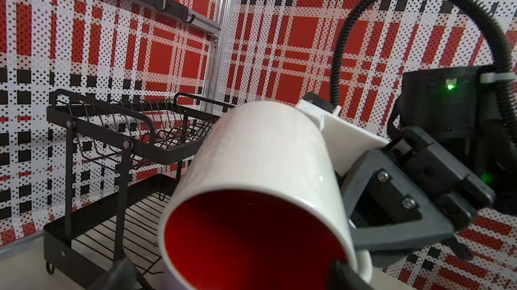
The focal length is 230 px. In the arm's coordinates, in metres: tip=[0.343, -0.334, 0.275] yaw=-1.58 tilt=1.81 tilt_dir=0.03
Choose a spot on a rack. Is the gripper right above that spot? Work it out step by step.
Rack: at (94, 131)
Spot straight below the gripper: (229, 272)
Offset right in the image ≈ -0.167 m
Offset up in the image ≈ 0.202 m
Image right, in the arm's axes = (cos(yaw), sin(yaw)) = (cos(-1.58), sin(-1.58)) = (-0.009, -1.000)
Image up, in the arm's axes = (-sin(yaw), cos(yaw)) = (1.000, -0.009)
Move = offset right × image right + offset up × image up = -0.167 × (-0.009, -1.000) + 0.202 × (1.000, -0.009) = (0.204, 0.165) m
Target = tip + move = (0.343, -0.334) + (0.204, 0.165) = (0.547, -0.169) m
Distance to move = √(0.204² + 0.165²) = 0.262 m
Lined up (within 0.02 m)? 0.262 ≥ 0.02, so no
